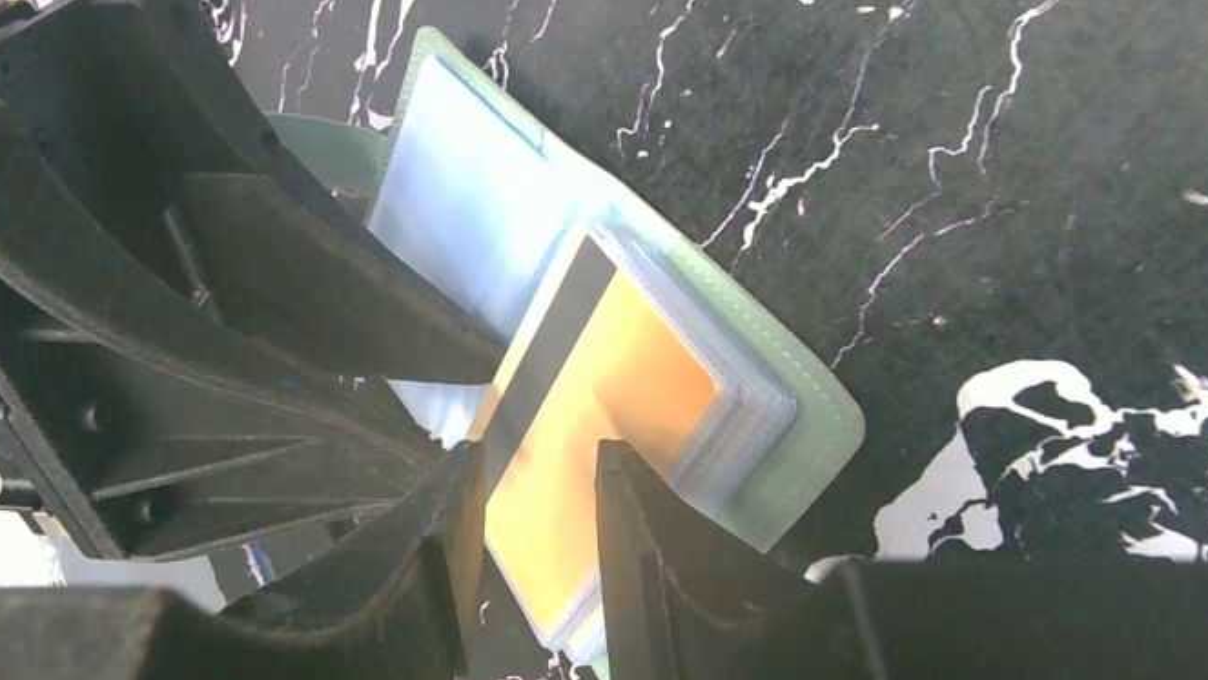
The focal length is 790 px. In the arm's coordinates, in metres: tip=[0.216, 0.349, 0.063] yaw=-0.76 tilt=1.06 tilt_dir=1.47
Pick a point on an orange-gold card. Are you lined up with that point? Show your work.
Orange-gold card: pixel (604, 378)
Going straight down, the gripper lands at: (611, 426)
Offset right in the image ≈ -0.003 m
Offset up in the image ≈ 0.010 m
Image right, in the arm's axes = (cos(yaw), sin(yaw)) = (cos(-0.76), sin(-0.76)) = (0.725, -0.689)
Image up, in the arm's axes = (-sin(yaw), cos(yaw)) = (0.689, 0.725)
Move = offset right * image right + offset up * image up = -0.003 * (0.725, -0.689) + 0.010 * (0.689, 0.725) = (0.005, 0.009) m
New position = tip + move = (0.216, 0.349) + (0.005, 0.009) = (0.221, 0.358) m
Length of the move = sqrt(0.005^2 + 0.009^2) = 0.010 m
Lined up (within 0.02 m)? 0.010 < 0.02, so yes
